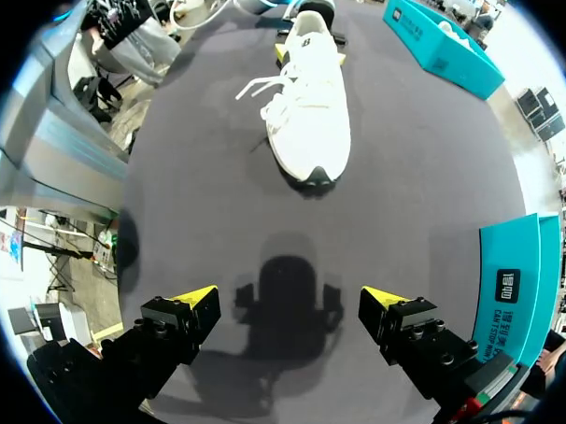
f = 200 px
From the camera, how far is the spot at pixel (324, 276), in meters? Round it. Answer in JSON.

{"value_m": 0.22}

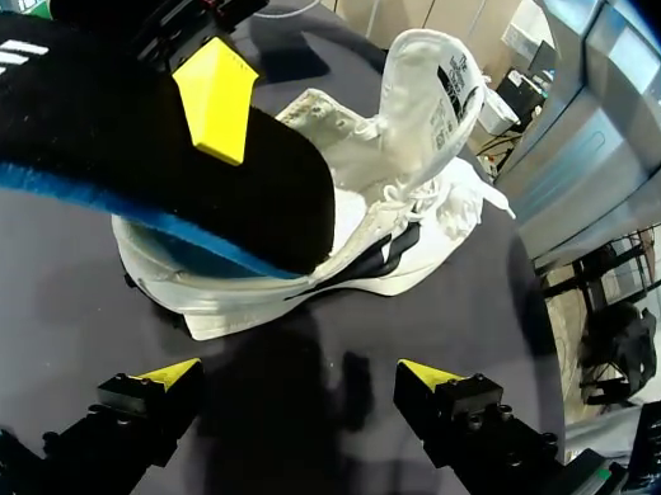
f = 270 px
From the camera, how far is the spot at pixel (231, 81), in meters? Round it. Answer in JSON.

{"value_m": 0.07}

